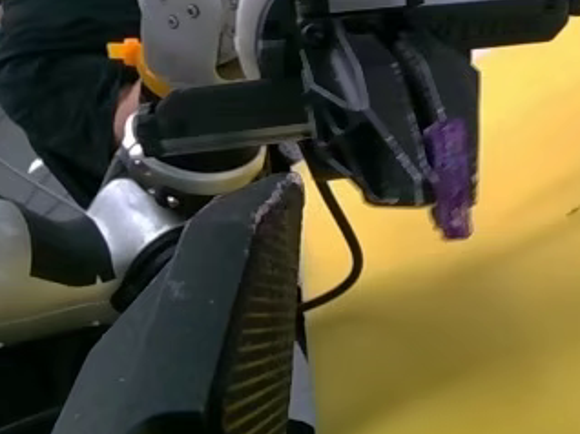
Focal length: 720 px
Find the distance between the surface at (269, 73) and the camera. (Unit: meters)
0.195
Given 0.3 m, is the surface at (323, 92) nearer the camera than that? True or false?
true
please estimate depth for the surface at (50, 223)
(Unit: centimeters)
33.2
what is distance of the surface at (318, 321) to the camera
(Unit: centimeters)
39.8
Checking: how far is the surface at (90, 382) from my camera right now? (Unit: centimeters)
6.7
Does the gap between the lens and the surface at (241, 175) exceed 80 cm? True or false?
false
